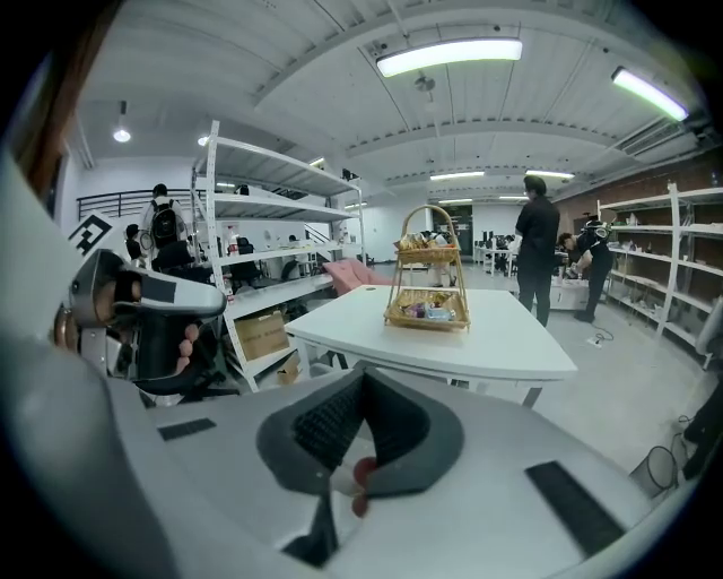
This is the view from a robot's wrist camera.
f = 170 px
the spot at 479,355 depth (centimetres) = 31.8
deeper object, the spot at 243,152 vs the spot at 498,213 = spot at 498,213
3D dist the spot at 465,300 to the spot at 498,213 (centimetres) = 591.2
the spot at 447,148 depth from viewpoint (centimetres) = 268.0
depth at the spot at 226,204 (centimetres) = 96.3
the spot at 391,210 ↔ the spot at 447,148 distance (centimetres) = 287.7
